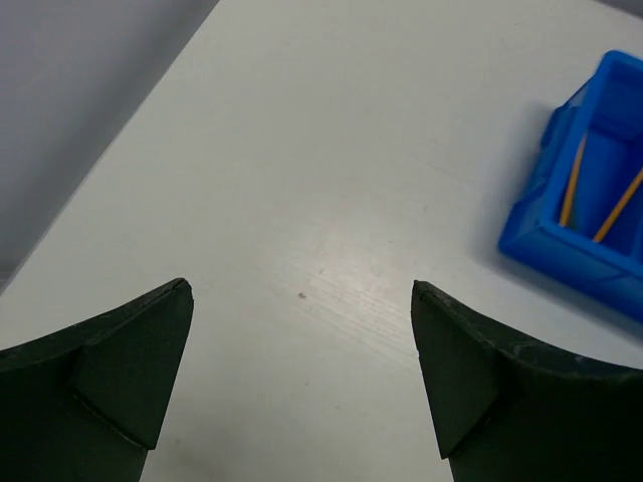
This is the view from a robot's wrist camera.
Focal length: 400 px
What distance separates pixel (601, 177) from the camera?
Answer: 16.1 inches
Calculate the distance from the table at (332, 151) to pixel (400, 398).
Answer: 9.9 inches
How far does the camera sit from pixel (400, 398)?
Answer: 13.9 inches
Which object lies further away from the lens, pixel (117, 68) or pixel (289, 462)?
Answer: pixel (117, 68)
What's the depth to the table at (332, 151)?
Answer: 16.3 inches
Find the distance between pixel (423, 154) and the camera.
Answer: 16.4 inches
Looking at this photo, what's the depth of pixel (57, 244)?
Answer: 15.1 inches
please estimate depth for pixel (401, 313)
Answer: 14.6 inches
